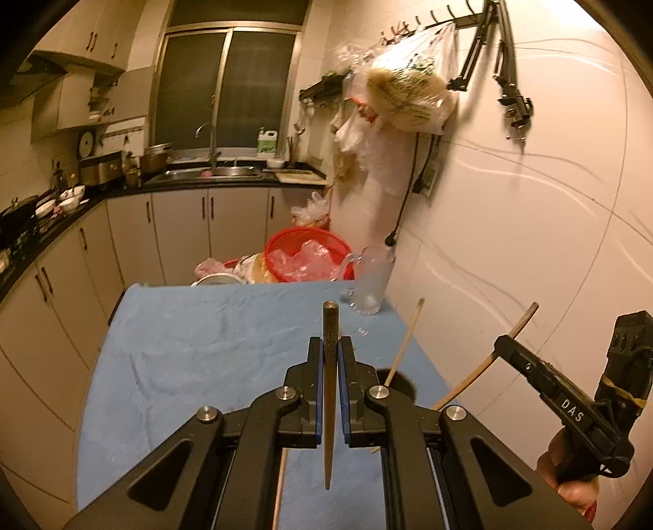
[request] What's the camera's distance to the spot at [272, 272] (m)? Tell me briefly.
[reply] About 0.851 m from the camera.
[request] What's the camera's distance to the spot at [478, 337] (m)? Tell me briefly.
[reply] About 0.496 m from the camera.
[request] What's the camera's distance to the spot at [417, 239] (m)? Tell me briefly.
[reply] About 0.711 m from the camera.
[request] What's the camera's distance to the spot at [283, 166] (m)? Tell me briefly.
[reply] About 1.689 m from the camera.
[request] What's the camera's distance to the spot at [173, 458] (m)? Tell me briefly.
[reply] About 0.046 m from the camera.
